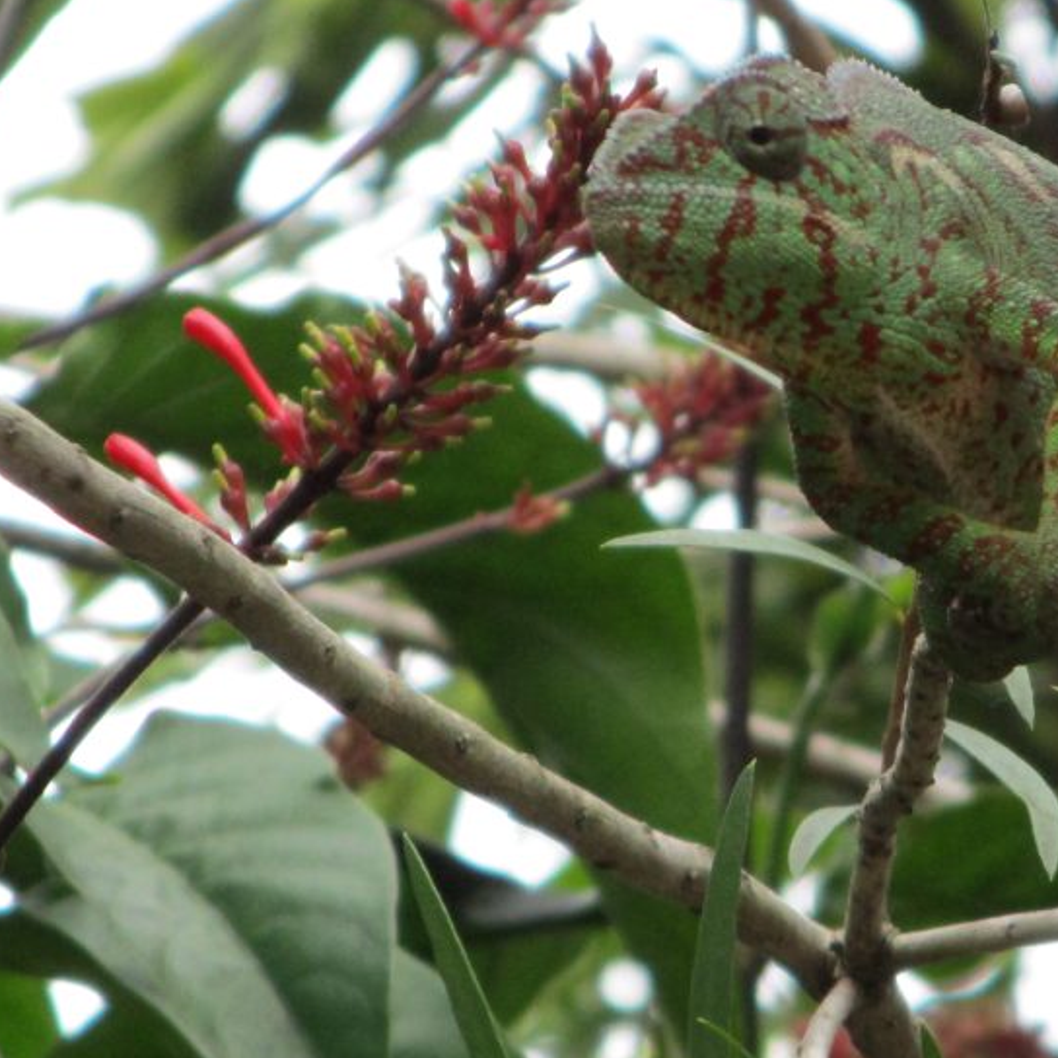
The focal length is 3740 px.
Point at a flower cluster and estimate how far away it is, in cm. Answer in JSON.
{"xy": [417, 333], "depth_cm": 64.6}
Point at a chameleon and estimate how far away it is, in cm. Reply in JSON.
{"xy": [971, 374], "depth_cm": 69.5}
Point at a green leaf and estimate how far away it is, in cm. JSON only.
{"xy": [238, 911], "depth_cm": 80.7}
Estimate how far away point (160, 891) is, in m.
0.805
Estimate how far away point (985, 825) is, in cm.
101.3
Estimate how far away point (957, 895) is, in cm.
102.6
